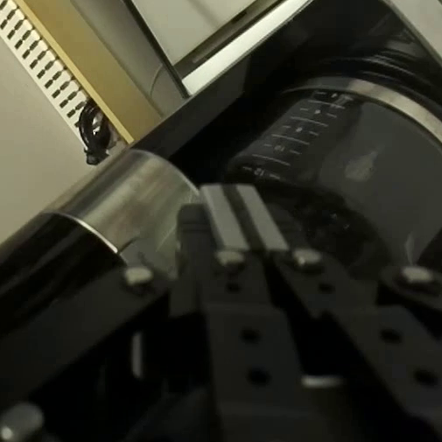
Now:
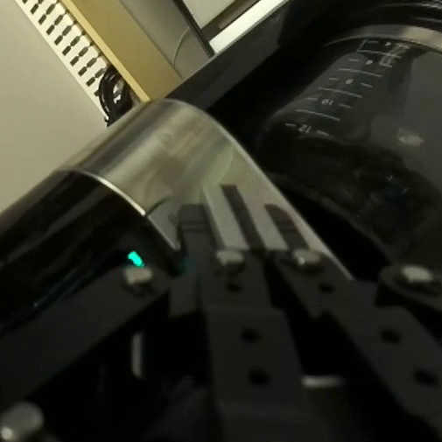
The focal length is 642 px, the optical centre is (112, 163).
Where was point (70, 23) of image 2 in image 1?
[52, 58]
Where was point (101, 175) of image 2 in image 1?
[80, 217]
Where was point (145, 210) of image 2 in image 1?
[117, 248]
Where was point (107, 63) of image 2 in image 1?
[87, 97]
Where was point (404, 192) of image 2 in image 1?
[345, 228]
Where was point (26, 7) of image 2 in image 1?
[11, 42]
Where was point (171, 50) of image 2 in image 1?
[146, 83]
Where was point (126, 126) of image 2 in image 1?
[103, 173]
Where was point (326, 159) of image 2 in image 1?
[279, 198]
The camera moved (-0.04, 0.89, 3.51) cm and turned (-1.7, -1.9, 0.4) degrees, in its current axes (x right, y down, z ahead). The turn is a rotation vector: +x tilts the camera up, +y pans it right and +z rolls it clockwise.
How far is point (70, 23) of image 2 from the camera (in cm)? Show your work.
Same point in image 1: (52, 58)
Lens distortion: small
With the camera's turn undone = (52, 58) rotated by (1.7, 1.9, -0.4) degrees = (72, 39)
Disparity in y = 39 - 23 = 16 px
Pixels from centre = 39 - 163 = -124 px
Depth = (focal length · move down - pixels from centre · move ahead) / disparity = (642 · 0.89 - (-124) · 3.51) / 16 = (571.38 - (-435.24)) / 16 = 1006.62 / 16 = 62.9 cm
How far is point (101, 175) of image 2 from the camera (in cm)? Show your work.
Same point in image 1: (80, 217)
Lens distortion: small
With the camera's turn undone = (80, 217) rotated by (1.7, 1.9, -0.4) degrees = (102, 198)
Disparity in y = 198 - 175 = 23 px
Pixels from centre = 198 - 163 = 35 px
Depth = (focal length · move down - pixels from centre · move ahead) / disparity = (642 · 0.89 - 35 · 3.51) / 23 = (571.38 - 122.85) / 23 = 448.53 / 23 = 19.5 cm
